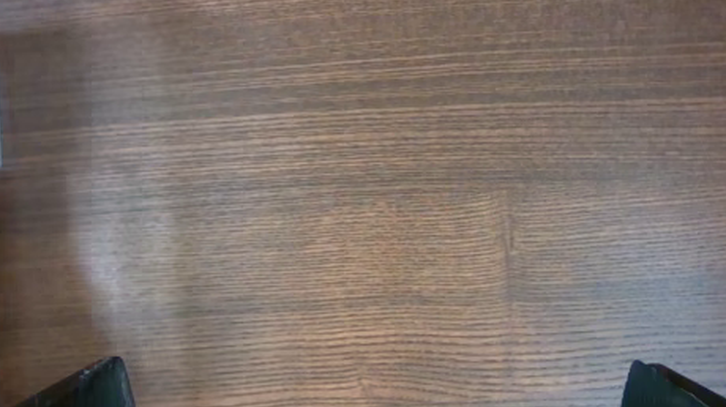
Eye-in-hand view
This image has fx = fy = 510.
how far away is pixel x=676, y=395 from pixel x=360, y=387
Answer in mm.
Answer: 193 millimeters
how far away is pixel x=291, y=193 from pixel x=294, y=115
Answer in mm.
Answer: 39 millimeters
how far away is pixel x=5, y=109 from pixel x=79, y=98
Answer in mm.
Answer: 39 millimeters
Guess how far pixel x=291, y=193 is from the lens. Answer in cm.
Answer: 26.0 centimeters
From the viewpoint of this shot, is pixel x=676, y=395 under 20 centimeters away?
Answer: yes
